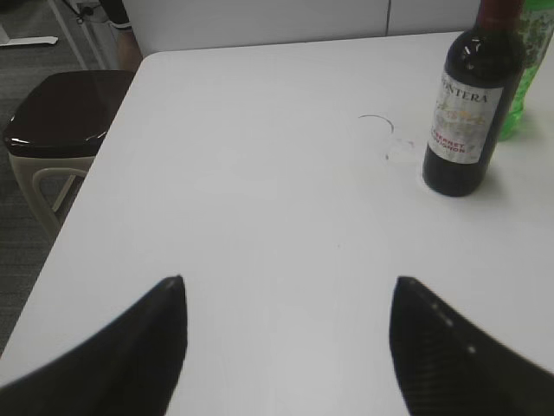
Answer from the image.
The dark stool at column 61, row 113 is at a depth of 98.4 cm.
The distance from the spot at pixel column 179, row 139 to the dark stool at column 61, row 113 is 60.4 cm.
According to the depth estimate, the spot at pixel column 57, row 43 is 230.3 cm from the camera.
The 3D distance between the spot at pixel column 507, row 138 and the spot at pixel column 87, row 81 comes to 97.1 cm.
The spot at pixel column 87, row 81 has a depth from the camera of 107.5 cm.
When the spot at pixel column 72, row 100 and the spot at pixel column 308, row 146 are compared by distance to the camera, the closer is the spot at pixel column 308, row 146.
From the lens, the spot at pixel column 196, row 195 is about 46.0 cm away.
